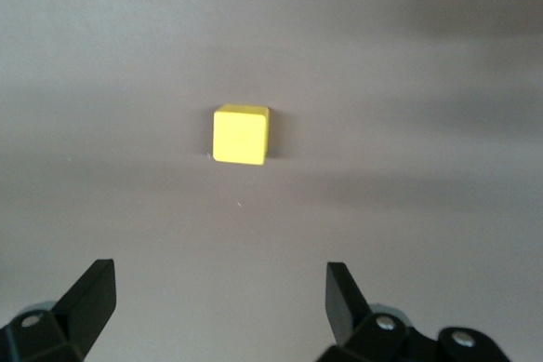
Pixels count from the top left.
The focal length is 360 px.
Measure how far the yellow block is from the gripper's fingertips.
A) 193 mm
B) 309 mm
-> A)
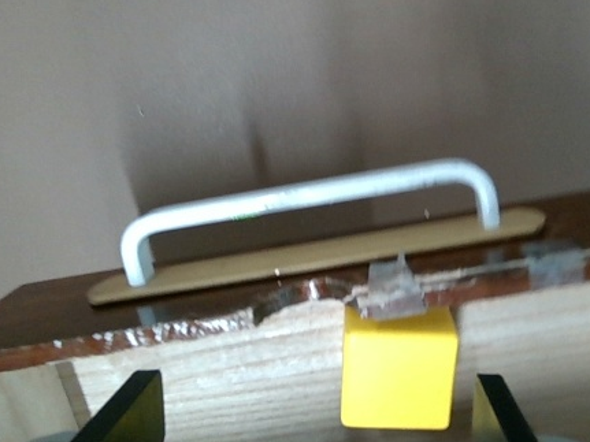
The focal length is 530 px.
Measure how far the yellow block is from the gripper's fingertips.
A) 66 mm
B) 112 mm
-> A)
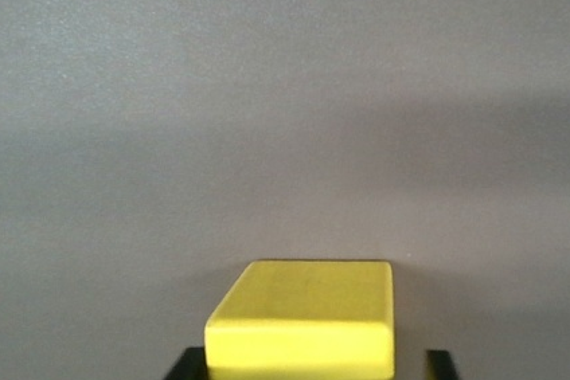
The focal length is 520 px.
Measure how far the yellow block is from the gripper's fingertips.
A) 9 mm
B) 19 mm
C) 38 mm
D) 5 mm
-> C)
